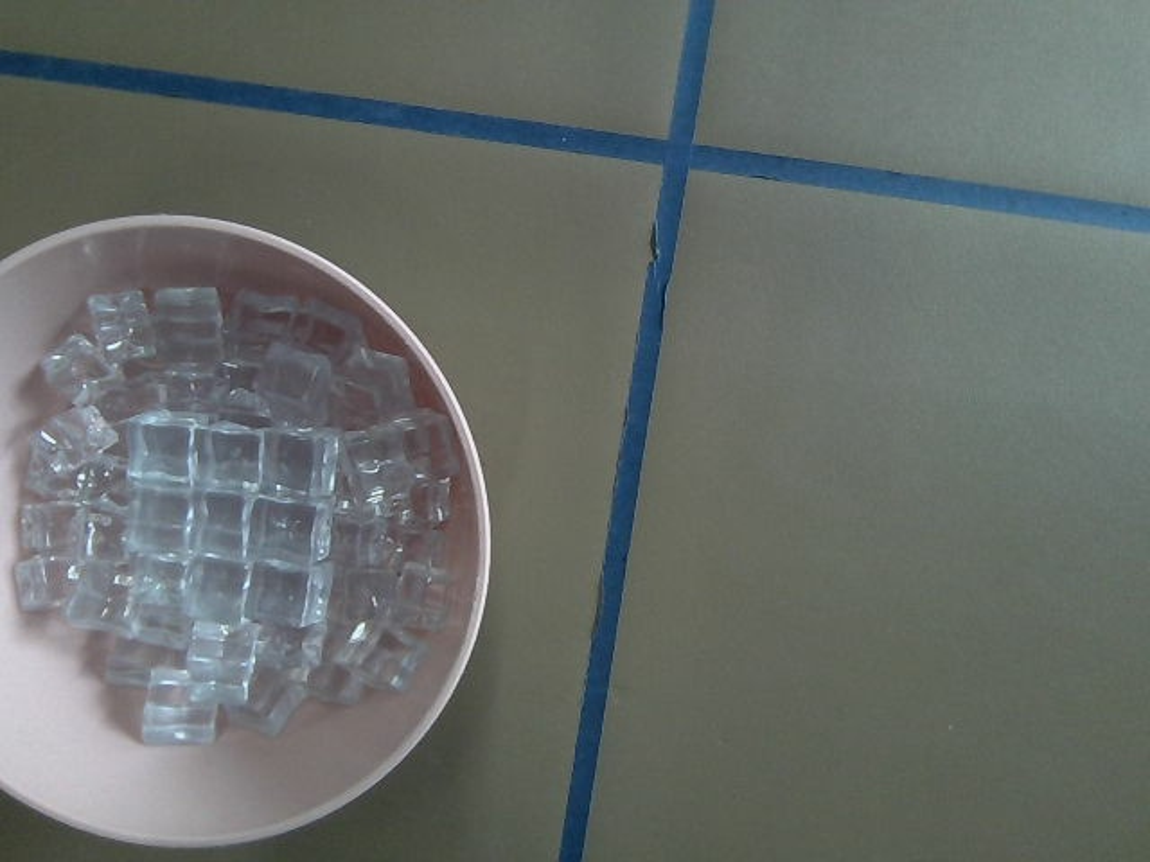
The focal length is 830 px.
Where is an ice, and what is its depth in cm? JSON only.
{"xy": [121, 322], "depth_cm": 30.1}
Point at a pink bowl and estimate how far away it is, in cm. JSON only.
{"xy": [74, 758], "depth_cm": 29.2}
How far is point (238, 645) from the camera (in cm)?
30.8
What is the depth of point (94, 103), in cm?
34.8
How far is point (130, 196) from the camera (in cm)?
35.0
